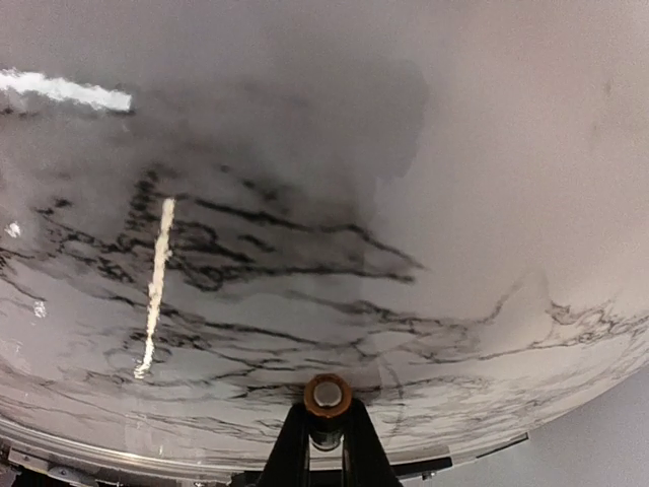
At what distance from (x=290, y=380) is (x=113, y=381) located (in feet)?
0.153

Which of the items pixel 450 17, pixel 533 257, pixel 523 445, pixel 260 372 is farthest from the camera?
pixel 523 445

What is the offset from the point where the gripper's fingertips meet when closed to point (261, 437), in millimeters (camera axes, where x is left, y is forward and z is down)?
(24, 27, 25)

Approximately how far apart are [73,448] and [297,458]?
0.215 meters

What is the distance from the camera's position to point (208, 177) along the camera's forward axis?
3.4cm

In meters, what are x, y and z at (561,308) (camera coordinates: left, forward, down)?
(-0.056, 0.066, 0.016)

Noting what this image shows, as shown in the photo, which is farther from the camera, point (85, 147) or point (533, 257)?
point (533, 257)

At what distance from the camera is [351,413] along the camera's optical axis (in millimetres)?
82

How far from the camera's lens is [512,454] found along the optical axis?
0.318 m

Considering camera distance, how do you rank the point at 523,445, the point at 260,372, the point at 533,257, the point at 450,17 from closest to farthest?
the point at 450,17, the point at 533,257, the point at 260,372, the point at 523,445

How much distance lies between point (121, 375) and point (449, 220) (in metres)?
0.079

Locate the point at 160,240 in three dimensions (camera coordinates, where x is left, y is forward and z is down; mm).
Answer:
(19, 40, 0)

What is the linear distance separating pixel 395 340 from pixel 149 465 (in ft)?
0.784

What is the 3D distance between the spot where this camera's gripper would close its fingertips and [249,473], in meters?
0.182

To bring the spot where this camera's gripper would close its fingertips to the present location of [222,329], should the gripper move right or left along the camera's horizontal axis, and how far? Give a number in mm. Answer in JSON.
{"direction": "left", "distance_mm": 18}

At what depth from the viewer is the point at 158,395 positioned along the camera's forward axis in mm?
81

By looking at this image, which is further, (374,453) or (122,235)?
(374,453)

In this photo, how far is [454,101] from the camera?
30 millimetres

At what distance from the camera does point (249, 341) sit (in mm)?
60

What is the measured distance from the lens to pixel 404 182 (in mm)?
37

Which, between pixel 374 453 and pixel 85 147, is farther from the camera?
pixel 374 453

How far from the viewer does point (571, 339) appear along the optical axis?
8.3 cm

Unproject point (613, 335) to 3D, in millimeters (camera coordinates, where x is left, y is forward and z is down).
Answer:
(-107, 92, 34)

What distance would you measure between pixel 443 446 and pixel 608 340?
157 mm

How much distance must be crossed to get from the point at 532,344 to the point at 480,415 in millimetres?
81

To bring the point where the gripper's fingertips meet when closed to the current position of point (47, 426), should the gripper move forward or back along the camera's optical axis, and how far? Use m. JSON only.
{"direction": "forward", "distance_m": 0.034}

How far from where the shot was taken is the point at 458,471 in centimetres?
36.8
